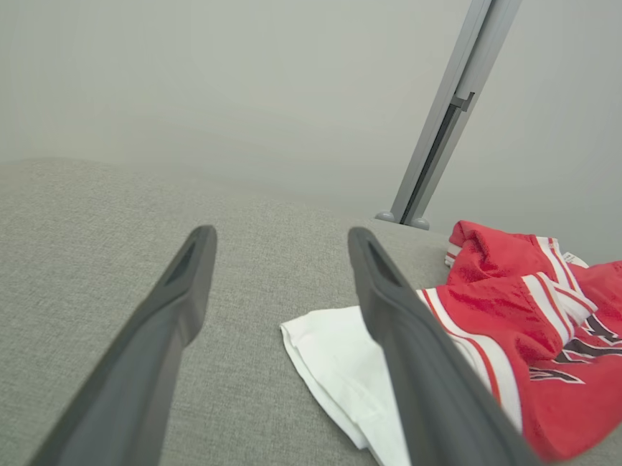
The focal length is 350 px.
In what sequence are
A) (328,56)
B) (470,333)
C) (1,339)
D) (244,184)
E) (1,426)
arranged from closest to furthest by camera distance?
(1,426) → (1,339) → (470,333) → (328,56) → (244,184)

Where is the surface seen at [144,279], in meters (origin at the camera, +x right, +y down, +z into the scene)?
(-0.123, 0.034, 0.258)

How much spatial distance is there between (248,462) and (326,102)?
0.588 m

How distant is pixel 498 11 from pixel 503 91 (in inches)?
5.17

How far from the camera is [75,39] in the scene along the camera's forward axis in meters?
0.595

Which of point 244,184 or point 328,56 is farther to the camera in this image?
point 244,184

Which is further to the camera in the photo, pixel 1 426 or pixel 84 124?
pixel 84 124

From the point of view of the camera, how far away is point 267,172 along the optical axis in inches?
28.25

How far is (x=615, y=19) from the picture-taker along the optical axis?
21.82 inches

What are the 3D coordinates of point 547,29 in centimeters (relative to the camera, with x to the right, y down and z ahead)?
(39.3, -33.8, 56.7)

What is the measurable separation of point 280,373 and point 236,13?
58.5 centimetres

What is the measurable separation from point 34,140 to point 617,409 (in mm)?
974

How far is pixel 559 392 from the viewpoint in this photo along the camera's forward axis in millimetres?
230

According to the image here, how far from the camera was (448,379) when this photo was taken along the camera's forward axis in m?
0.065

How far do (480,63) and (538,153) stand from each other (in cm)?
21.5

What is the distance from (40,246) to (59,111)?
56.3 centimetres

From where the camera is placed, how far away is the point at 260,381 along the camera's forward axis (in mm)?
212

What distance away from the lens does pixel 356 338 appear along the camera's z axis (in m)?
0.242

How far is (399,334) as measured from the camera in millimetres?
74

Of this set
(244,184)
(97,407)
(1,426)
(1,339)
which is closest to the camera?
(97,407)

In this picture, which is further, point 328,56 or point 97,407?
point 328,56

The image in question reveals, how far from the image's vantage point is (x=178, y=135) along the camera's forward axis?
685 mm

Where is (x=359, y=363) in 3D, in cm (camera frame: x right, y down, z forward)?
(3.0, 8.0, 22.3)
